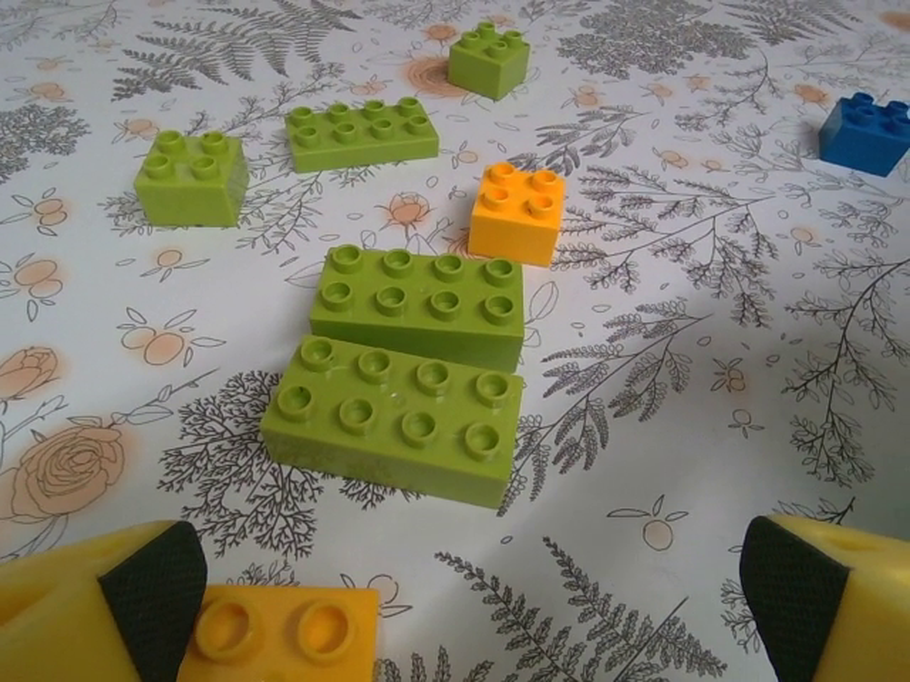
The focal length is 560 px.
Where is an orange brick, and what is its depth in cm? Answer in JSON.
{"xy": [270, 631], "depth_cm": 9.1}
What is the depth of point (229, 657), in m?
0.086
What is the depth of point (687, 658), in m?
0.128
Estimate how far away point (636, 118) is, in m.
0.286
